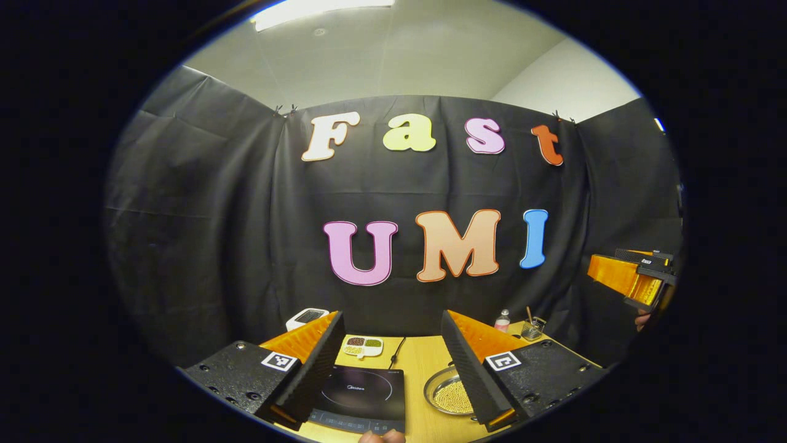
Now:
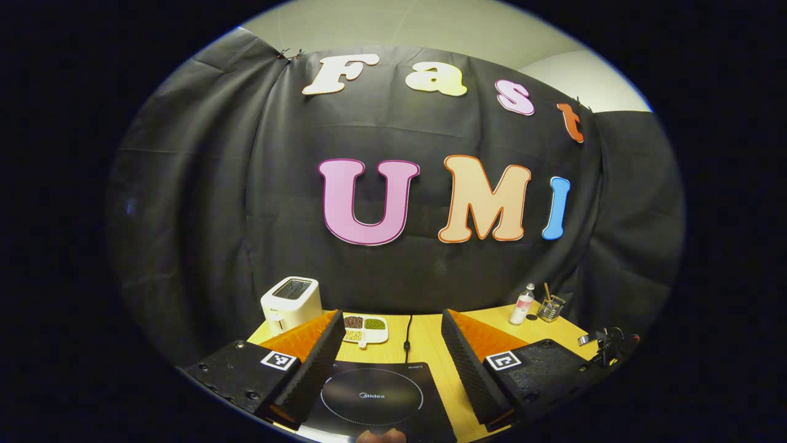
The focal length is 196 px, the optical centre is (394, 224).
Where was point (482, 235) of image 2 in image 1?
[456, 273]
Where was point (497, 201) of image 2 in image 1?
[467, 244]
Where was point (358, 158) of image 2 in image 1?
[351, 220]
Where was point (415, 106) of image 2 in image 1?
[392, 167]
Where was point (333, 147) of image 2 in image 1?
[331, 212]
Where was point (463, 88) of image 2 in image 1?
[433, 141]
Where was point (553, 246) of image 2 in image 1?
[535, 273]
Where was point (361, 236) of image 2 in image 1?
[359, 279]
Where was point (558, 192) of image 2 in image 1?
[534, 224]
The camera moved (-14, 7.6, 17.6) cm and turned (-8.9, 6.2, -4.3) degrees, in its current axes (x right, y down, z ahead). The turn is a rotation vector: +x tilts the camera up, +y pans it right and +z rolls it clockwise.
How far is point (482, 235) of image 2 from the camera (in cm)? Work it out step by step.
Same point in image 1: (456, 273)
Lens distortion: too large to triangulate
Depth by eye ≈ 61.4 cm
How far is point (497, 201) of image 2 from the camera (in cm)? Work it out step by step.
Same point in image 1: (467, 244)
Lens distortion: too large to triangulate
Depth by eye ≈ 59.5 cm
